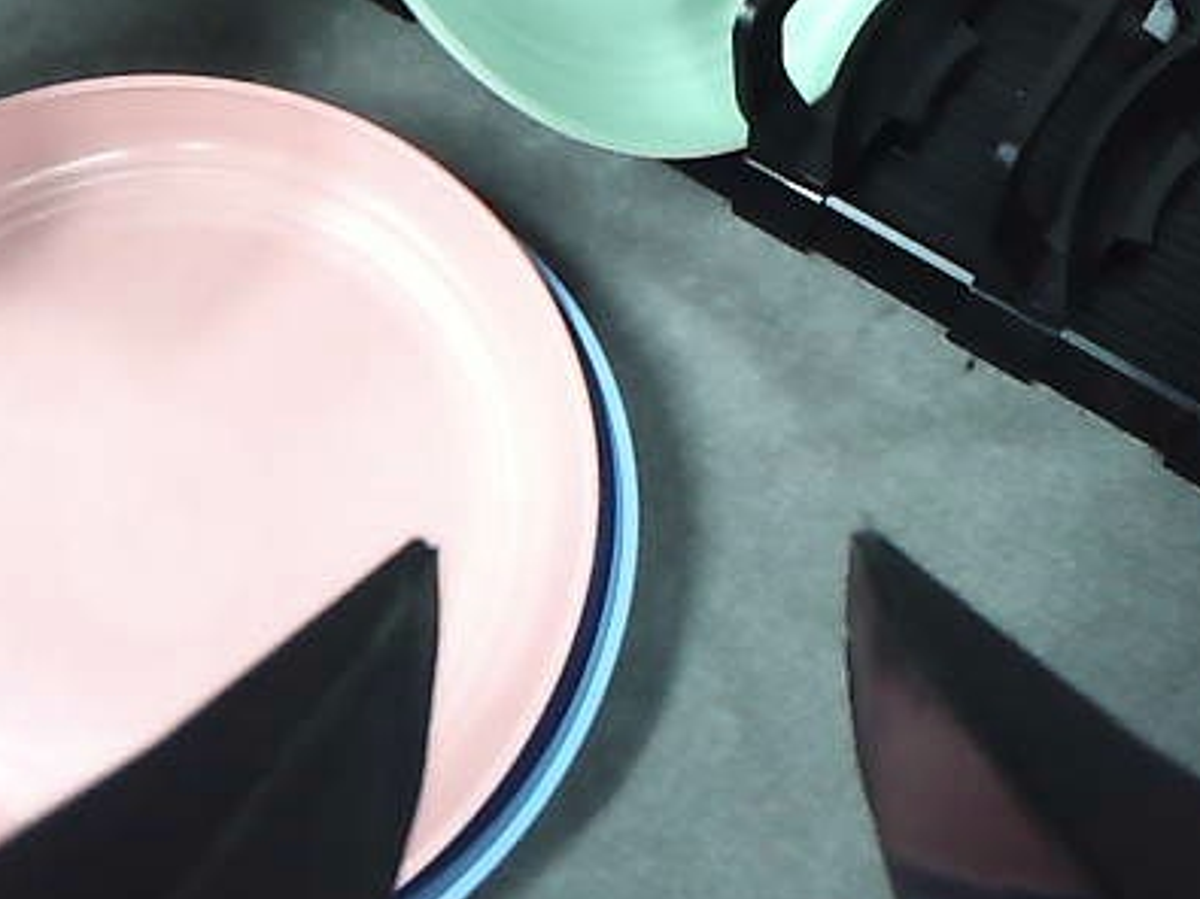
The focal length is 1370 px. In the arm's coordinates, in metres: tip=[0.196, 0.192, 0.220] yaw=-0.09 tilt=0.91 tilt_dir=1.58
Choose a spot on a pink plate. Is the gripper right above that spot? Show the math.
Pink plate: pixel (177, 347)
Going straight down, the gripper lands at: (744, 868)
Gap right in the image ≈ -0.138 m
Gap up in the image ≈ 0.119 m
Image right, in the arm's axes = (cos(yaw), sin(yaw)) = (cos(-0.09), sin(-0.09)) = (0.996, -0.090)
Image up, in the arm's axes = (-sin(yaw), cos(yaw)) = (0.090, 0.996)
Move = gap right × image right + gap up × image up = -0.138 × (0.996, -0.090) + 0.119 × (0.090, 0.996) = (-0.127, 0.131) m
New position = tip + move = (0.196, 0.192) + (-0.127, 0.131) = (0.069, 0.323) m
Length of the move = √((-0.127)² + 0.131²) = 0.182 m
Lined up (within 0.02 m)? 0.182 ≥ 0.02, so no
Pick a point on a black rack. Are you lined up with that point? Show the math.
Black rack: pixel (1095, 168)
Going straight down, the gripper lands at: (744, 868)
Gap right in the image ≈ 0.091 m
Gap up in the image ≈ 0.150 m
Image right, in the arm's axes = (cos(yaw), sin(yaw)) = (cos(-0.09), sin(-0.09)) = (0.996, -0.090)
Image up, in the arm's axes = (-sin(yaw), cos(yaw)) = (0.090, 0.996)
Move = gap right × image right + gap up × image up = 0.091 × (0.996, -0.090) + 0.150 × (0.090, 0.996) = (0.104, 0.141) m
New position = tip + move = (0.196, 0.192) + (0.104, 0.141) = (0.300, 0.333) m
Length of the move = √(0.104² + 0.141²) = 0.175 m
Lined up (within 0.02 m)? 0.175 ≥ 0.02, so no
